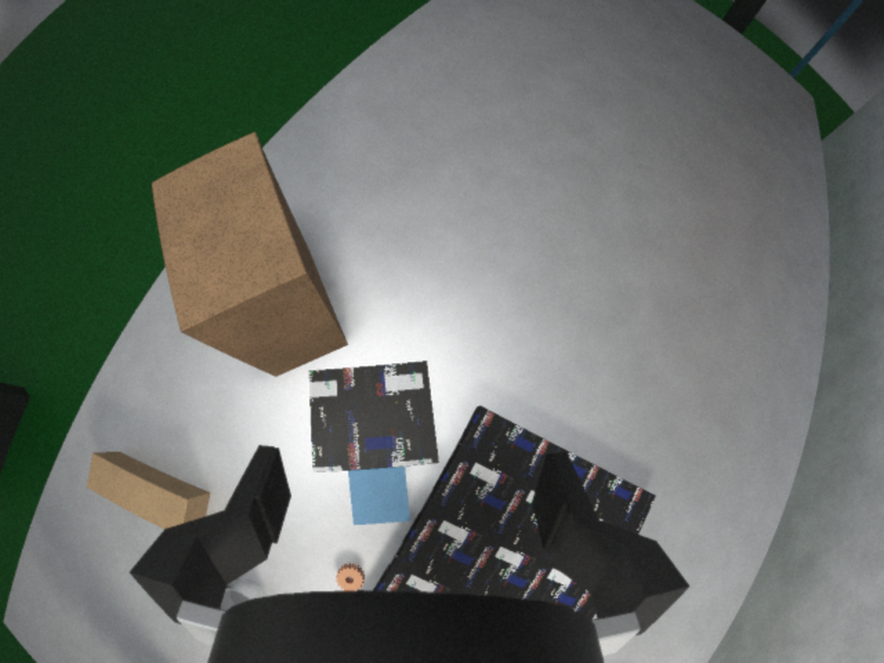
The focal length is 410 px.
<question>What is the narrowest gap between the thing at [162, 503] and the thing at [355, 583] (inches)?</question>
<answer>~6 inches</answer>
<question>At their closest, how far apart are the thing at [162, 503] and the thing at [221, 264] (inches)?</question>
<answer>~6 inches</answer>
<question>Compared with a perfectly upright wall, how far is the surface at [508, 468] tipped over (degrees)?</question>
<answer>~90 deg</answer>
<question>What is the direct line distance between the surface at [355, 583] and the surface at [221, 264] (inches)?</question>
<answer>~13 inches</answer>
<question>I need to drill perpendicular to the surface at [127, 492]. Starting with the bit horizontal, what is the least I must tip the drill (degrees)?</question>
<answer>~90 deg</answer>
